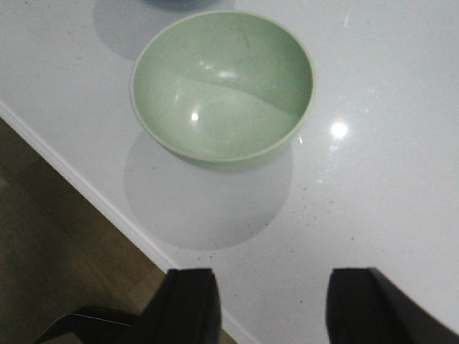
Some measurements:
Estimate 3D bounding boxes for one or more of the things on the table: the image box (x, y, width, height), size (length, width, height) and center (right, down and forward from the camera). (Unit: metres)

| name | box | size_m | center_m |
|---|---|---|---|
| light green bowl | [131, 12, 182, 155] | [0.126, 0.122, 0.066] | [-0.002, -0.051, 0.324] |

